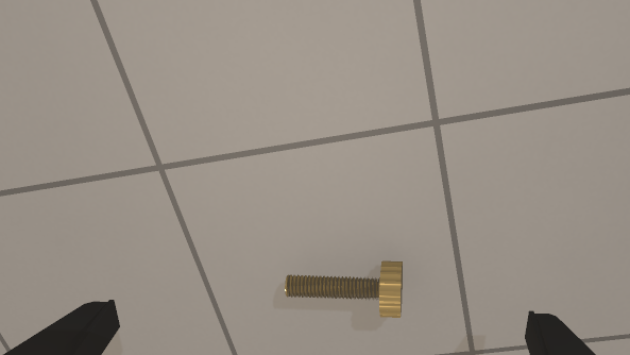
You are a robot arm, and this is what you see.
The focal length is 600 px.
Euclidean distance to the bolt located at x=355, y=288 from fingertips: 1 cm
the surface at x=95, y=64 lateral displacement from the jaws: Left by 3 cm
distance from camera to the surface at x=95, y=64: 9 cm
